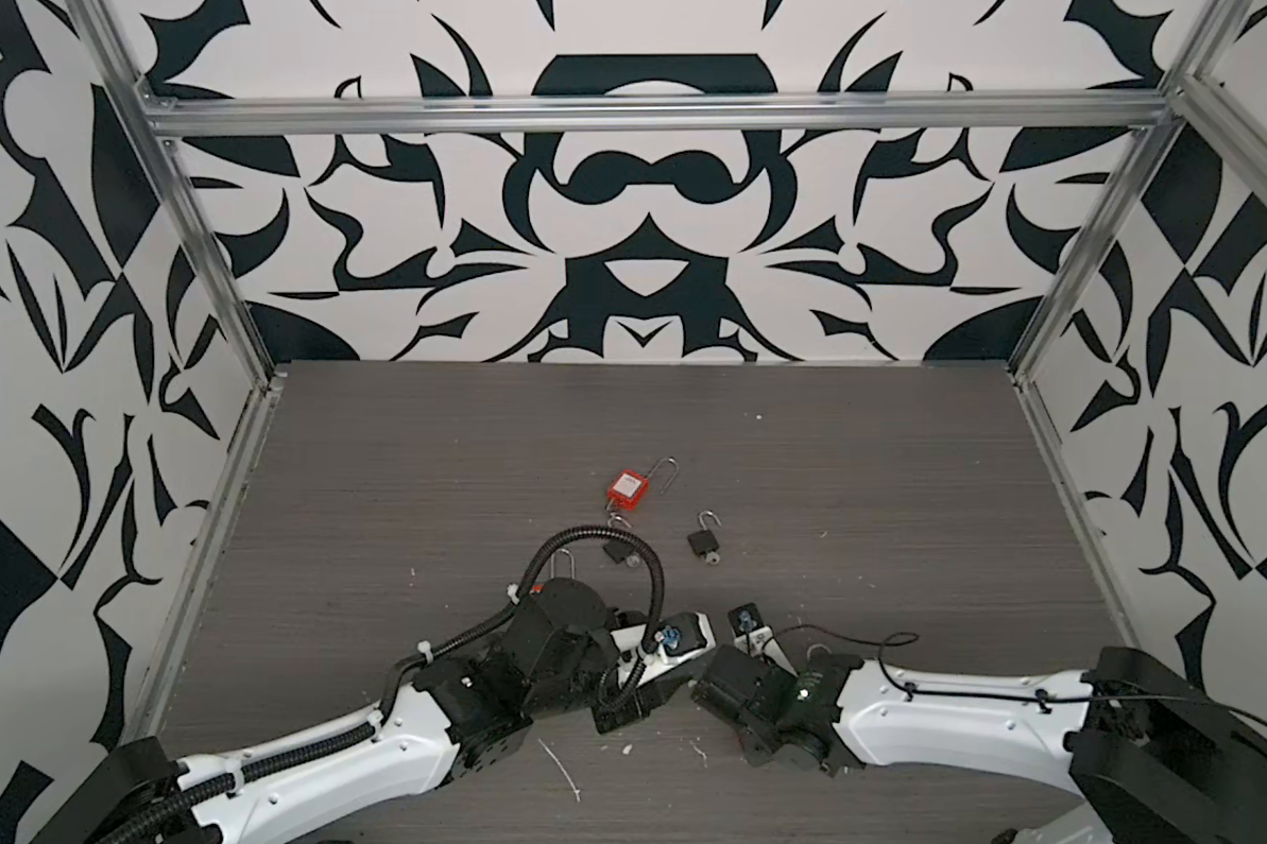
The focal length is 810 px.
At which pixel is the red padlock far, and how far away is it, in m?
(626, 489), 1.077 m
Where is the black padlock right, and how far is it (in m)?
(704, 541), 1.044 m
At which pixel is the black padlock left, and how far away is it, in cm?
(621, 548), 103.3 cm
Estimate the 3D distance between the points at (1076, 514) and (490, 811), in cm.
87.7
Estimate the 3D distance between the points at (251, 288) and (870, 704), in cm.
101.3
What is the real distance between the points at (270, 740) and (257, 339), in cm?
88.6
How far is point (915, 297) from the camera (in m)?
1.201
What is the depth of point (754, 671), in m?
0.697
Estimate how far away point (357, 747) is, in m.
0.518
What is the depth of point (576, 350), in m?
1.267
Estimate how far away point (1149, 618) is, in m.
1.019
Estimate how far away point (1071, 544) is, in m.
1.064
